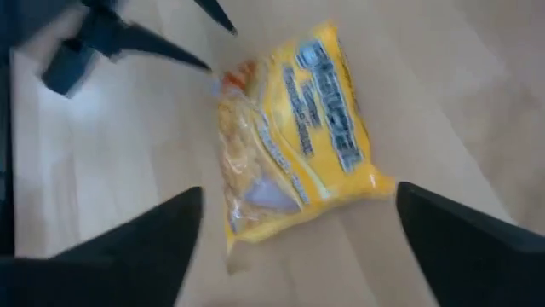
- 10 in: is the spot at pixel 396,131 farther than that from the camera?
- no
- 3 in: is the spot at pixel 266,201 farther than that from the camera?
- yes
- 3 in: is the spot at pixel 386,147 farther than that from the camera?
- yes
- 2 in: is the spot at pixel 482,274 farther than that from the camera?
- yes
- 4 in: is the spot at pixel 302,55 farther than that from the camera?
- yes
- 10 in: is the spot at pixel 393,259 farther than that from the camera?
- no
